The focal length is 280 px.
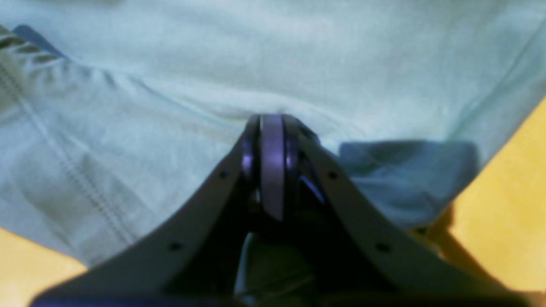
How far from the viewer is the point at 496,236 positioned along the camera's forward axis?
10.8 centimetres

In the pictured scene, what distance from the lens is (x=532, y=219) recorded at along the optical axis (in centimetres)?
10.6

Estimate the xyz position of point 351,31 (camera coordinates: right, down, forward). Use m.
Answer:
(0.032, -0.050, 0.111)

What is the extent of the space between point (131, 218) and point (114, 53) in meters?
0.077

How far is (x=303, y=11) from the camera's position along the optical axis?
0.370 feet

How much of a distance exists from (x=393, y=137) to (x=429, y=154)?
0.014 m

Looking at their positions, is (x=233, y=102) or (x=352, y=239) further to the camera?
(x=233, y=102)

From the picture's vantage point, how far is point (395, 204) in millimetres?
101

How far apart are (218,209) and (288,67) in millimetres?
71

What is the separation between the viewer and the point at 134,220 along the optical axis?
120 mm

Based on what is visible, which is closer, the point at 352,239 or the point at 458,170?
the point at 352,239

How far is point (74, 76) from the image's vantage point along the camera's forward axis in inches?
5.14

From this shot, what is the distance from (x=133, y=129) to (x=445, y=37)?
136 millimetres

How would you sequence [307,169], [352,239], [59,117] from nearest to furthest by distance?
[352,239] < [307,169] < [59,117]

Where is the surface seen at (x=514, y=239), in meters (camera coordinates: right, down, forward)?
(0.095, 0.034, 0.107)

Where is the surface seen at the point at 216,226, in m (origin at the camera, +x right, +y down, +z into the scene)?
(-0.013, 0.017, 0.066)

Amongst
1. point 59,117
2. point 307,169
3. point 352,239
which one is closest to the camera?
point 352,239

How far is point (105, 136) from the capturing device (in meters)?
0.126

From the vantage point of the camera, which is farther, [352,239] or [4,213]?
[4,213]

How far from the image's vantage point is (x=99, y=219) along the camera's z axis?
0.399ft

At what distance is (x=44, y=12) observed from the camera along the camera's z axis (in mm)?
132

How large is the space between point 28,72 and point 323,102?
0.460 feet

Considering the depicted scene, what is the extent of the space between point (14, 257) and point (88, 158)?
0.216 feet
